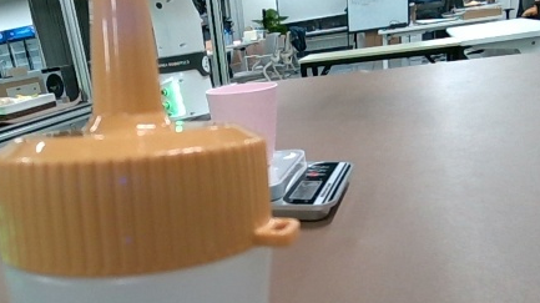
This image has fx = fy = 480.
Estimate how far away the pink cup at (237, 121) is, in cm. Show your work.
Actual span: about 6.4 cm
Endpoints: (215, 121), (276, 122)
Span in pixels = sqrt((276 - 215)^2 + (122 - 121)^2) = 61 px
Distance = focal length * actual span / span in pixels = 480 * 6.4 / 61 = 50.4 cm
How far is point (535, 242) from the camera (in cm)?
35.7
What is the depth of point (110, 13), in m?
0.097
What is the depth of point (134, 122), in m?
0.096
